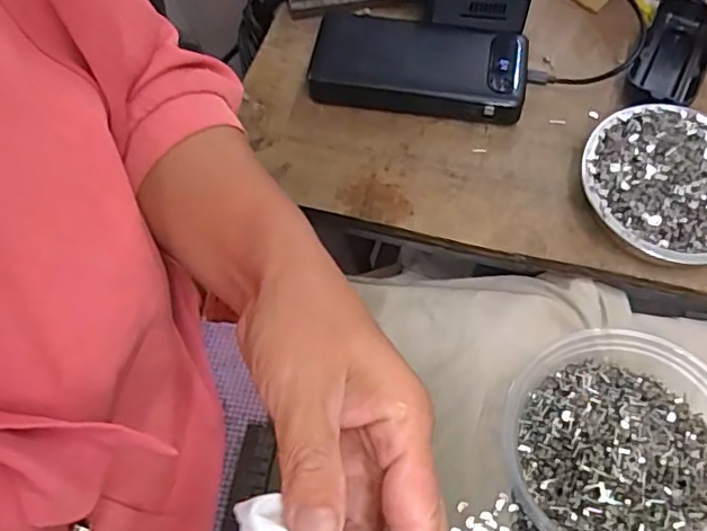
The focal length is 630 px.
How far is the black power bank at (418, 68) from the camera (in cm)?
46.5
